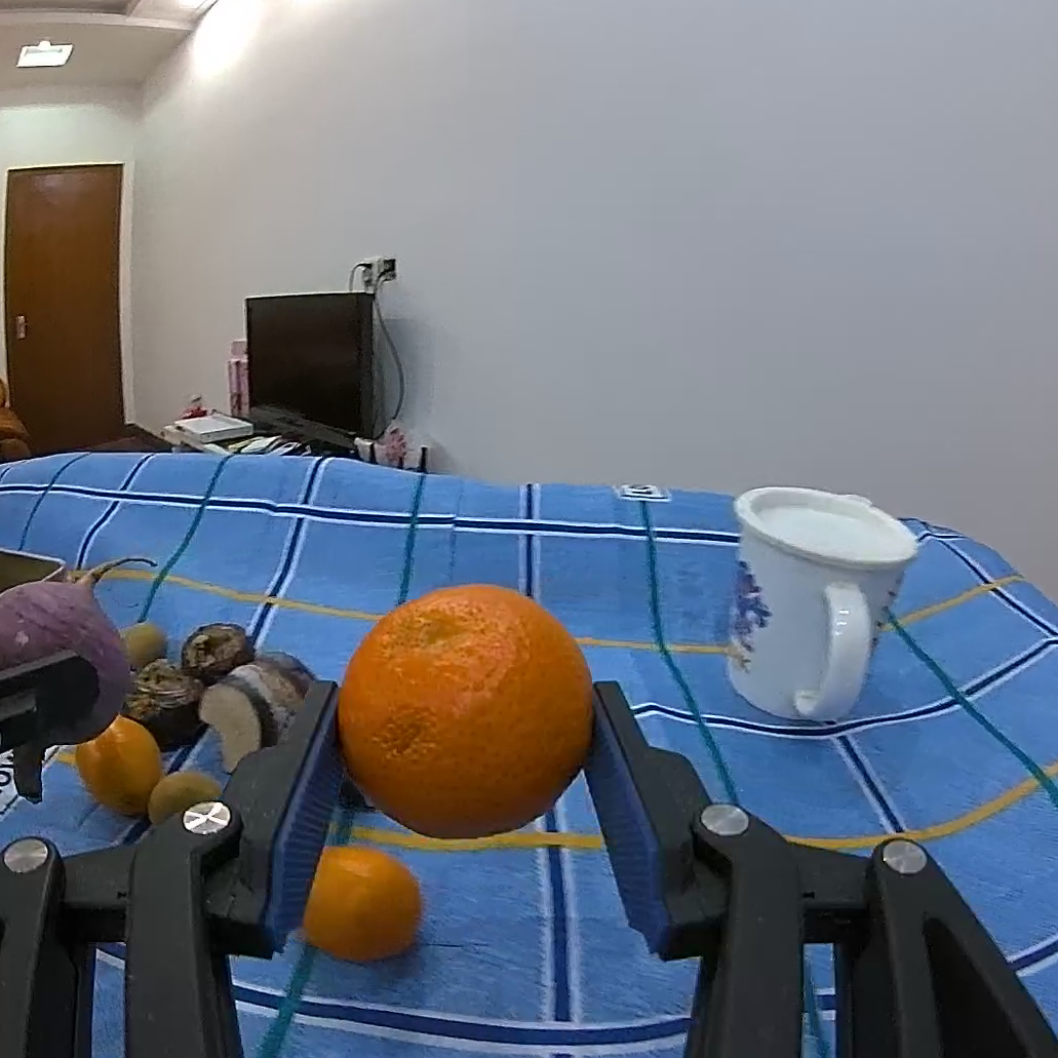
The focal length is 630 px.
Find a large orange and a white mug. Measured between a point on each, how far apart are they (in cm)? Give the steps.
Large orange: at (467, 711), depth ≈ 9.4 cm
White mug: at (813, 609), depth ≈ 25.1 cm
Offset in the image plane ≈ 15.8 cm
Depth offset = 25.1 − 9.4 = 15.7 cm
Distance = √(offset in the image plane² + depth offset²) = √(15.8² + 15.7²) = 22.3 cm
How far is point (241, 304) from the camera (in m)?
2.540
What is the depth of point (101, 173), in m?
3.322
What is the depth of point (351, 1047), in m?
0.127
